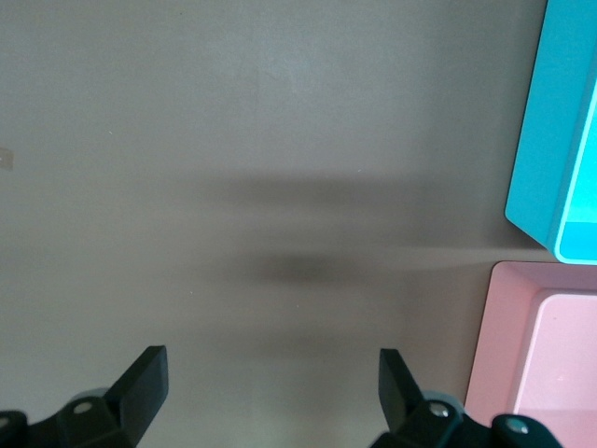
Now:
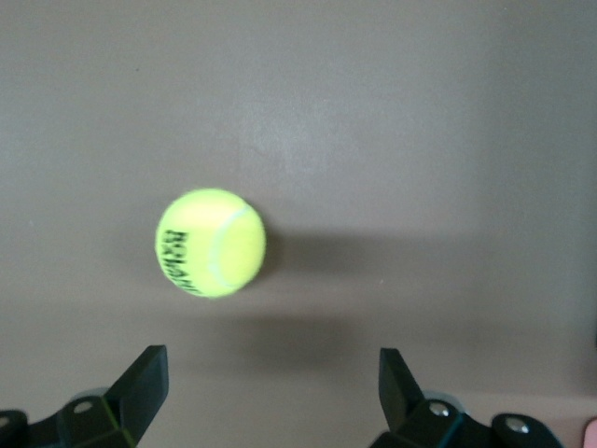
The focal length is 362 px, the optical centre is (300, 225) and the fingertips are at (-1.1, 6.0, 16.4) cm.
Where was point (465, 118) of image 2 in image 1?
[420, 48]
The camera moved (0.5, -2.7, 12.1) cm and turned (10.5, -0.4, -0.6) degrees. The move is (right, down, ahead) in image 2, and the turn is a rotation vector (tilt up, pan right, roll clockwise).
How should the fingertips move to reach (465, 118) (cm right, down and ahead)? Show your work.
In image 1: (420, 48)
Lens distortion: small
With the camera's turn undone = (420, 48) rotated by (-10.5, 0.4, 0.6) degrees = (416, 125)
Shift in x = 416 - 465 = -49 px
Pixels from centre = 416 - 300 = 116 px
Depth = (focal length * move right - pixels from centre * move ahead) / shift = (362 * 0.5 - 116 * 12.1) / (-49) = (181 - 1403.6) / (-49) = -1222.6 / (-49) = 25.0 cm
Right of the camera ≈ 11.5 cm
Down from the camera ≈ -7.5 cm
Offset = (right, down, depth) - fingertips = (11.5, -7.5, 25.0) - (-1.1, 6.0, 16.4) = (12.6, -13.5, 8.6) cm
Is that point where the fingertips would close? no
